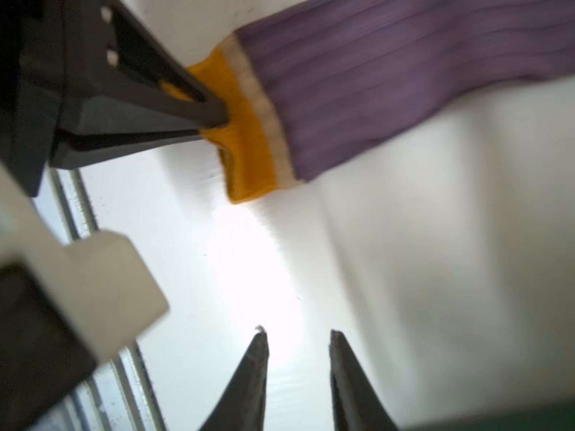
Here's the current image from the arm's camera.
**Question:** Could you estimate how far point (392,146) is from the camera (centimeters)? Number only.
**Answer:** 14.7

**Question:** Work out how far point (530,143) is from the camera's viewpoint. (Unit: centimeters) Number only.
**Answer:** 13.4

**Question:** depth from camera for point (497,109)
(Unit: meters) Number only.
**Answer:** 0.135

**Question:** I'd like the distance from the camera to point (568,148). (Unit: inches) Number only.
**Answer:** 5.1

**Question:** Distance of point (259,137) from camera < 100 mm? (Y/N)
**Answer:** N

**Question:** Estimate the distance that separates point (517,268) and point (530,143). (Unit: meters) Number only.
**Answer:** 0.070

